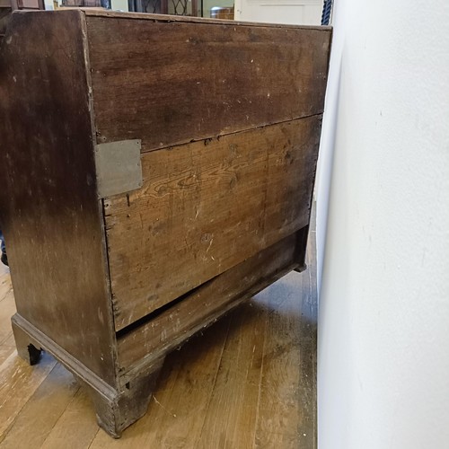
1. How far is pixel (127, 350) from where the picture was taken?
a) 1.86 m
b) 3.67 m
a
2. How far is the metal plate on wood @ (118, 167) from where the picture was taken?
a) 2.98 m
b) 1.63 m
b
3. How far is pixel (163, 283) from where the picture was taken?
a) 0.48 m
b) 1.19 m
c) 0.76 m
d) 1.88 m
d
